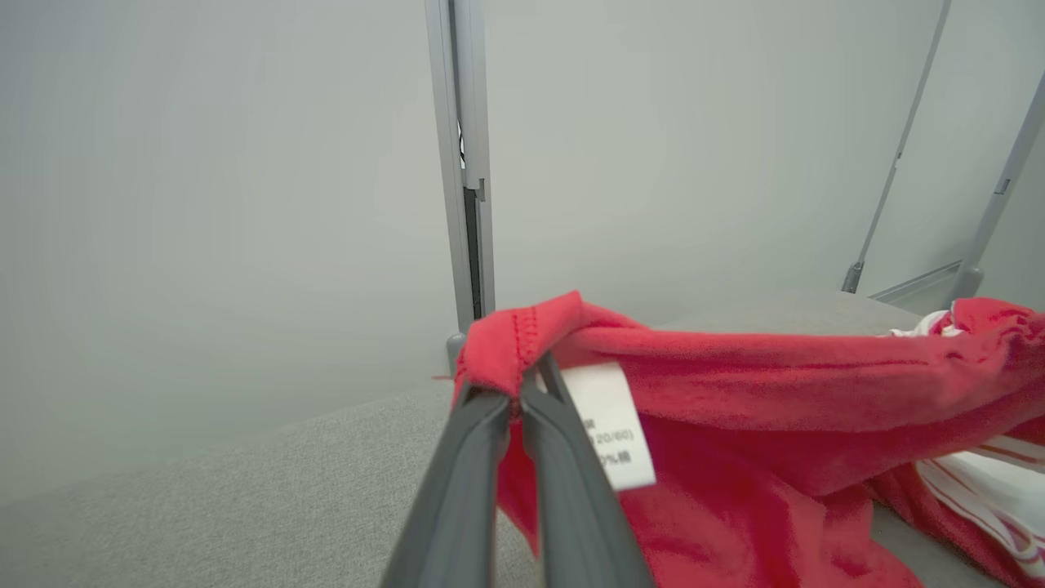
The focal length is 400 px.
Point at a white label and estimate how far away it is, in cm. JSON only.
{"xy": [597, 382], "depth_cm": 10.6}
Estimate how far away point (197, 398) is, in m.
0.59
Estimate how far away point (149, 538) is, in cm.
24.4
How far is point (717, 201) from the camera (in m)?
0.80
